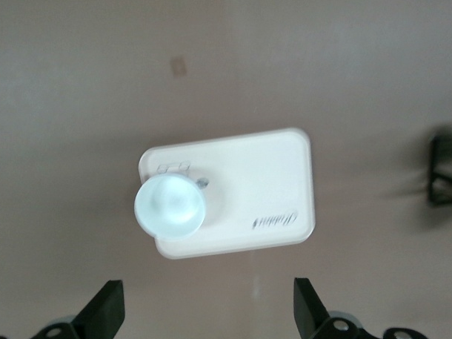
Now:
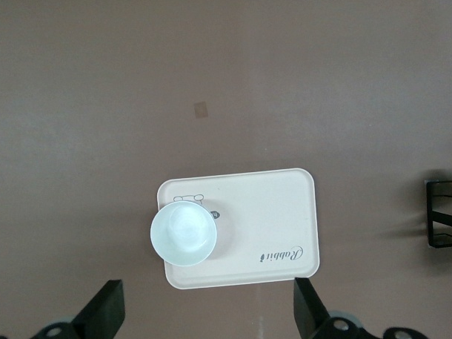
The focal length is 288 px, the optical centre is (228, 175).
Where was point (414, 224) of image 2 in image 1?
[416, 181]
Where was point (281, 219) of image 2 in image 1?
[274, 184]
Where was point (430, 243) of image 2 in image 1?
[429, 200]
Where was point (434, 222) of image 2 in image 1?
[437, 180]
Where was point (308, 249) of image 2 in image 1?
[303, 213]
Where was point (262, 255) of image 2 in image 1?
[255, 220]
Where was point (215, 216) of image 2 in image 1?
[204, 184]
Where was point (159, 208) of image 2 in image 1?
[142, 180]
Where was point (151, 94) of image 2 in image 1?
[119, 50]
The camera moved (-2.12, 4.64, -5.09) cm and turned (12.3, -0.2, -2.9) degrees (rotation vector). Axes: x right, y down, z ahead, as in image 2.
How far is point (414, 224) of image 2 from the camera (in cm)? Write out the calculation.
Match in image 1: (416, 181)
Lens distortion: small
With the camera's turn undone = (416, 181) rotated by (-12.3, 0.2, 2.9) degrees = (421, 254)
Disparity in y = 254 - 224 = 30 px
Pixels from centre = 254 - 175 = 79 px
Depth = (focal length · move down - pixels from centre · move ahead) / disparity = (288 · 4.64 - 79 · (-5.09)) / 30 = (1336.32 - (-402.11)) / 30 = 1738.43 / 30 = 57.9 cm
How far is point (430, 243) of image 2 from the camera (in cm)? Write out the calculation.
Match in image 1: (429, 200)
Lens distortion: small
With the camera's turn undone = (429, 200) rotated by (-12.3, 0.2, 2.9) degrees = (437, 276)
Disparity in y = 276 - 243 = 33 px
Pixels from centre = 276 - 175 = 101 px
Depth = (focal length · move down - pixels from centre · move ahead) / disparity = (288 · 4.64 - 101 · (-5.09)) / 33 = (1336.32 - (-514.09)) / 33 = 1850.41 / 33 = 56.1 cm
